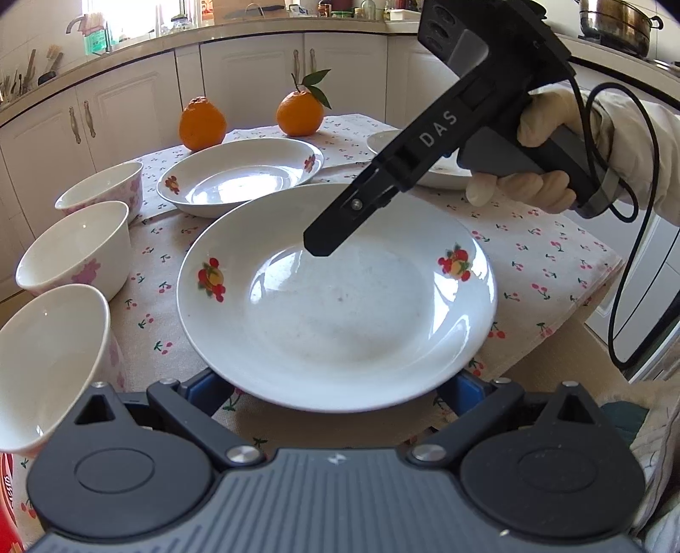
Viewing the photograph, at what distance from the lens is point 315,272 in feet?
0.660

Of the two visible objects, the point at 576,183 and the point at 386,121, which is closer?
the point at 576,183

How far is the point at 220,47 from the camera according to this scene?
80.7cm

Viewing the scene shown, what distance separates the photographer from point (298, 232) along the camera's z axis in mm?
222

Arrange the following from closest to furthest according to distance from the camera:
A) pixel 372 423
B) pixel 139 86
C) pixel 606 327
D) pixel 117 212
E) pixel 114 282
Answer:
pixel 372 423 → pixel 114 282 → pixel 117 212 → pixel 606 327 → pixel 139 86

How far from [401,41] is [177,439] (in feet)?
4.542

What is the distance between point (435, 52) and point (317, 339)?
221mm

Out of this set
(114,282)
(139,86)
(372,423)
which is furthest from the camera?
(139,86)

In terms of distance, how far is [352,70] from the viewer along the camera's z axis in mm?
1069

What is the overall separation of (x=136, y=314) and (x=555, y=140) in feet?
1.009

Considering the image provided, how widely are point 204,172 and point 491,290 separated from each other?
34.8 cm

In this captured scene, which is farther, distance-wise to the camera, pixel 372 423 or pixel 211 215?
pixel 211 215

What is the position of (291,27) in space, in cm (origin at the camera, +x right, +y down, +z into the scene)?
(-15.9, -91.1, 83.2)

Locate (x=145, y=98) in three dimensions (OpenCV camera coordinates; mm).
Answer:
(-657, -644, 796)

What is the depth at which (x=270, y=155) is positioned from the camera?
0.370 meters

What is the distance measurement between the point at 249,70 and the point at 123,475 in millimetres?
1219

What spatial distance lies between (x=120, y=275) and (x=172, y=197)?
12.1 centimetres

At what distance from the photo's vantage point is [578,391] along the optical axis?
0.072 meters

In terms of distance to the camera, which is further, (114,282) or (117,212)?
(117,212)

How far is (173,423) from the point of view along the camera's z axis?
73mm

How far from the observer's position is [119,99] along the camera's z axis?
74.5 centimetres

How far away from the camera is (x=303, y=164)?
1.131ft

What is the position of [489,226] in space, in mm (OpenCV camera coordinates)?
(148, -58, 279)
